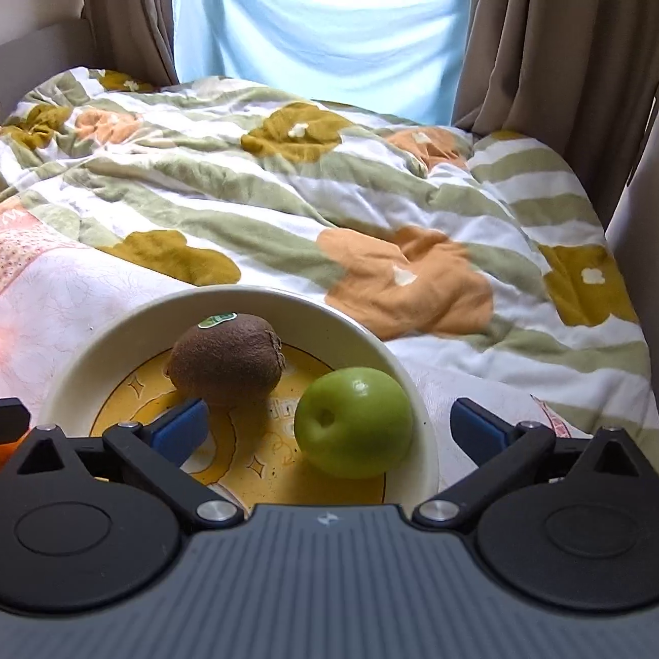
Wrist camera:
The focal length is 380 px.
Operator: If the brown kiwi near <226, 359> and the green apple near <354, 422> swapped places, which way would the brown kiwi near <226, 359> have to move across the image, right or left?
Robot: right
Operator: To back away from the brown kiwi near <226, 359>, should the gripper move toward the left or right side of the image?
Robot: right
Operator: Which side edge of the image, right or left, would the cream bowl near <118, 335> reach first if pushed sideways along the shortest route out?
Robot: left
